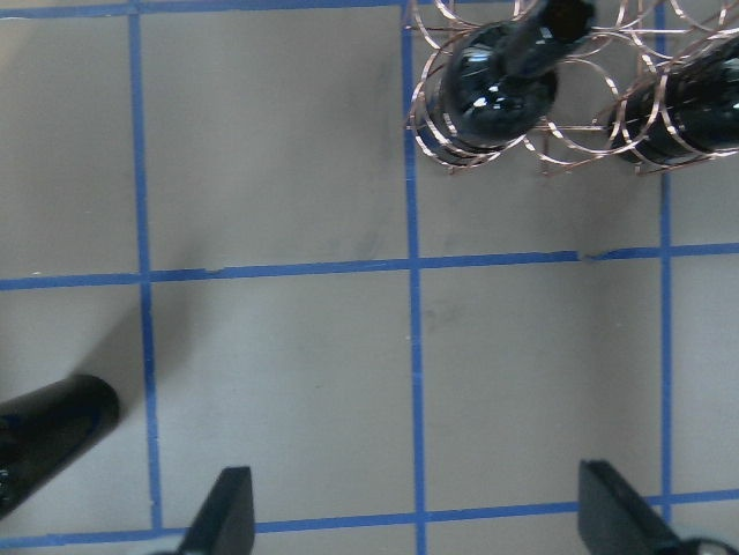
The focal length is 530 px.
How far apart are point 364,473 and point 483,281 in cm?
21.1

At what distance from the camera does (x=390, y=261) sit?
19.35 inches

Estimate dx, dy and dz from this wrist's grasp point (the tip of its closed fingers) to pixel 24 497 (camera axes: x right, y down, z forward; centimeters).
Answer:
(-24.0, 8.6, 18.6)

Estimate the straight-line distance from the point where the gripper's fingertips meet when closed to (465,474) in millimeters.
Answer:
374

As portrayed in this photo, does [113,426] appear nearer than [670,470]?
Yes

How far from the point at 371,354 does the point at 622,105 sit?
0.995 feet

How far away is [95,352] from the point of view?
1.587 ft

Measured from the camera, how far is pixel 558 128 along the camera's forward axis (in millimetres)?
488

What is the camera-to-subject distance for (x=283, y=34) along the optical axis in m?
0.479

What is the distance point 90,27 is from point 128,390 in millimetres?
327

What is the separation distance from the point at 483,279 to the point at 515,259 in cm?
3.5

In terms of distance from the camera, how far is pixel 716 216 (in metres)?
0.503

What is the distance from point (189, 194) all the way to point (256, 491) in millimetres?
280

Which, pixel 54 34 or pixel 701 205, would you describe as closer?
pixel 54 34

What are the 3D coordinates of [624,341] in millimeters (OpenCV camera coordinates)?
(234, 64, 504)

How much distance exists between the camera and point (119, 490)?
1.606 ft

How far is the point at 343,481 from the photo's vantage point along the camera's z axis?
0.498m

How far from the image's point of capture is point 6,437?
33.8 cm

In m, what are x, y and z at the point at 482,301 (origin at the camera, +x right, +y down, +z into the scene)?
(0.098, 0.025, 0.497)

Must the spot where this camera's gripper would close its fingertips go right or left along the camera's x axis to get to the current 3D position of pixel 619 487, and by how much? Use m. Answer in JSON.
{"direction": "right", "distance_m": 0.047}

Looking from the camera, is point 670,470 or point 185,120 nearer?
point 185,120

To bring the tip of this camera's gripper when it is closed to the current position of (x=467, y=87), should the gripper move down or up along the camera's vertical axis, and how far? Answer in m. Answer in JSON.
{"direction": "up", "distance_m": 0.172}

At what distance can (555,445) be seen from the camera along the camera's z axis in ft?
1.658

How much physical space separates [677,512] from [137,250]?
56.7 cm

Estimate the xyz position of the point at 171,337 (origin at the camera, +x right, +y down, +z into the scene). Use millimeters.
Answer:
(-187, 57, 486)
